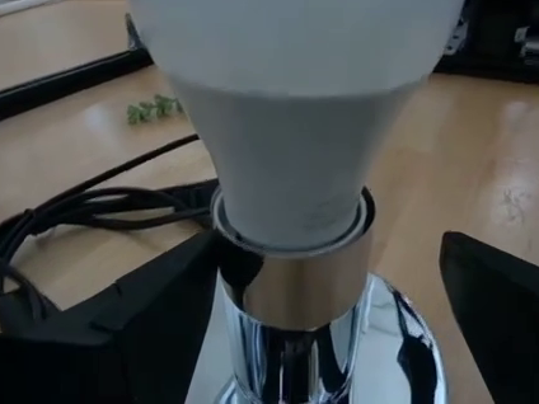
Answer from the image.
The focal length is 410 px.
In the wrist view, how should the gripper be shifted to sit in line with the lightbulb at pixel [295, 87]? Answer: Left: 9 millimeters, then up: 47 millimeters
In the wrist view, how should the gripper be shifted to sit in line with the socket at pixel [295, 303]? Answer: Left: 9 millimeters, then down: 5 millimeters
